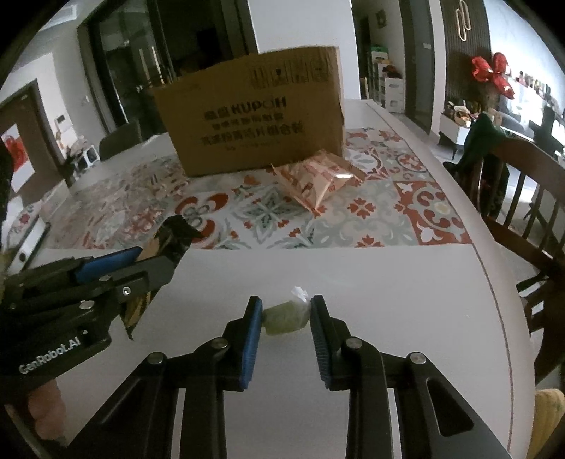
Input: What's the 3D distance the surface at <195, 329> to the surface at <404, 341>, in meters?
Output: 0.141
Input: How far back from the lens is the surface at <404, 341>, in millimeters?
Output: 111
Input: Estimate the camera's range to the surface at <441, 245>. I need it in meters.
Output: 0.153
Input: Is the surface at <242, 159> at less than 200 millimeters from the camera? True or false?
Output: False.
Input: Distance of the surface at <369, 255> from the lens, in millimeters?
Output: 160
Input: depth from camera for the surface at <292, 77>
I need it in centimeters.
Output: 17.7
